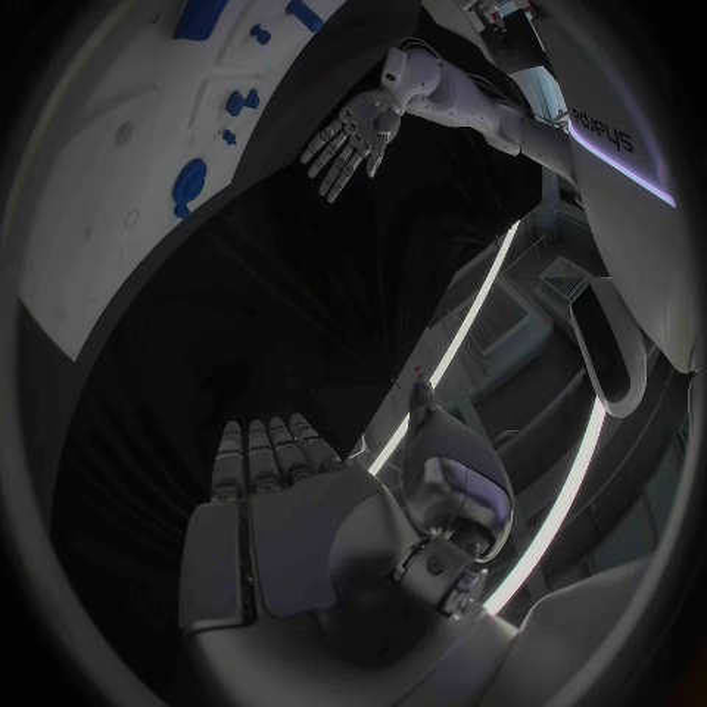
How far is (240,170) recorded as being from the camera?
0.289 metres

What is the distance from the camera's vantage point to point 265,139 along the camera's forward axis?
0.269 m

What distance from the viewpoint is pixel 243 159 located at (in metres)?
0.278
